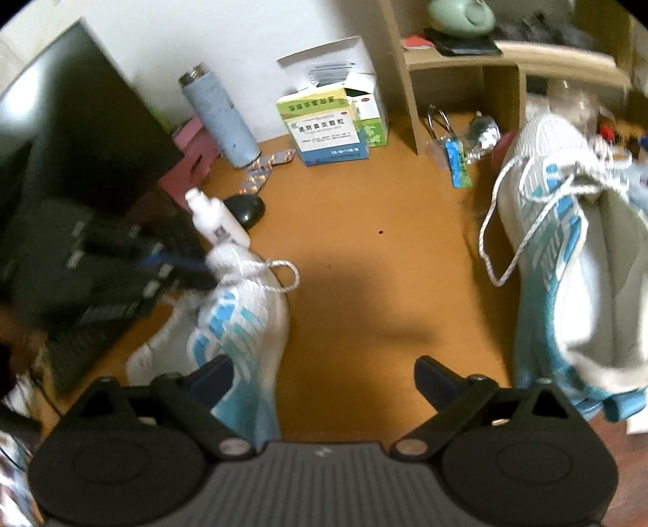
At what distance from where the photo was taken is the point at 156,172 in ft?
1.222

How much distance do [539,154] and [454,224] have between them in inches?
5.05

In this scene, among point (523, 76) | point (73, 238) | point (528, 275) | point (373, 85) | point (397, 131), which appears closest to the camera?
point (73, 238)

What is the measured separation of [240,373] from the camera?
217 mm

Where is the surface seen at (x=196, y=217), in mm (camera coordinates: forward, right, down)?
(332, -151, -82)

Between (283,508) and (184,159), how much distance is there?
1.974ft

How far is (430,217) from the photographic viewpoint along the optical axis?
1.035 ft

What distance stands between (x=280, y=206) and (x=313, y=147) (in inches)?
3.95

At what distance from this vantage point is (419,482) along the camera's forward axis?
0.043 metres

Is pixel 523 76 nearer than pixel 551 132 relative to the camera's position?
No

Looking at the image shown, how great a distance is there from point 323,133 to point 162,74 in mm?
391

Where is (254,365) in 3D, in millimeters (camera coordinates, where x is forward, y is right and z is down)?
(238, -56, 65)

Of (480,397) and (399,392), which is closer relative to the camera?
(480,397)

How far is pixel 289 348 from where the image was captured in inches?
11.56

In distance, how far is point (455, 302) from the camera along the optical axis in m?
0.257

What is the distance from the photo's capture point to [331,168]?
425 millimetres

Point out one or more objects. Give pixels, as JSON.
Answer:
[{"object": "dark monitor", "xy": [81, 130]}]

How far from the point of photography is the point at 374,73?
0.371 meters
